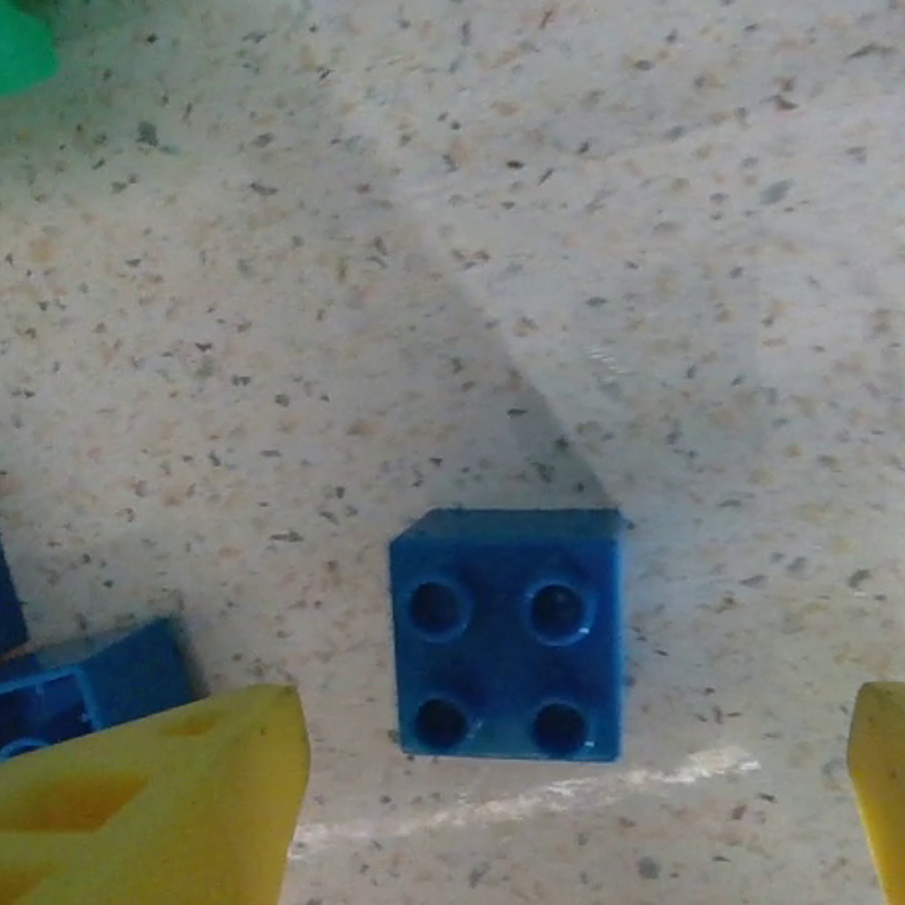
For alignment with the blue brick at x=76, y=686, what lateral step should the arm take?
Just about 74 mm to the left.
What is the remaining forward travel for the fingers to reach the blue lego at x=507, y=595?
17 mm ahead.
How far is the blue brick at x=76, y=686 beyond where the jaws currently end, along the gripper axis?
18 mm in the pointing direction.
